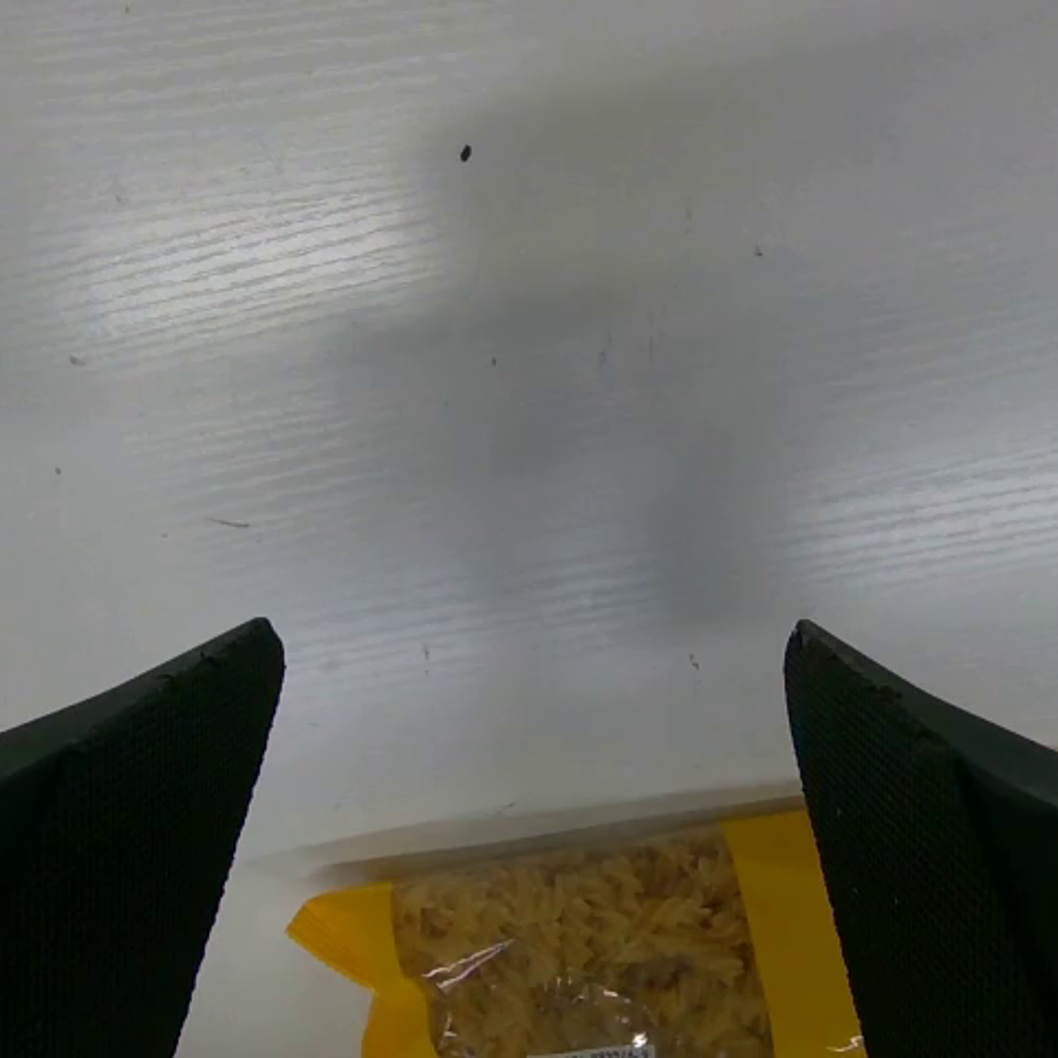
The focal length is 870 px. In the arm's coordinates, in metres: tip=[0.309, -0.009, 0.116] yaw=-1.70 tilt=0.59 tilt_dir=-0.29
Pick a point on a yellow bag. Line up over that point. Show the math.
Yellow bag: pixel (642, 948)
Spot straight below the gripper: (503, 488)
Offset right in the image: about 0.040 m
Offset up in the image: about -0.141 m
Image right, in the arm's axes = (cos(yaw), sin(yaw)) = (cos(-1.70), sin(-1.70)) = (-0.129, -0.992)
Image up, in the arm's axes = (-sin(yaw), cos(yaw)) = (0.992, -0.129)
Move = offset right * image right + offset up * image up = 0.040 * (-0.129, -0.992) + (-0.141) * (0.992, -0.129) = (-0.145, -0.021) m
Target = tip + move = (0.309, -0.009) + (-0.145, -0.021) = (0.164, -0.030) m
Distance to move = sqrt((-0.145)^2 + (-0.021)^2) = 0.147 m
Lined up before moving (within 0.02 m)? 0.147 >= 0.02, so no
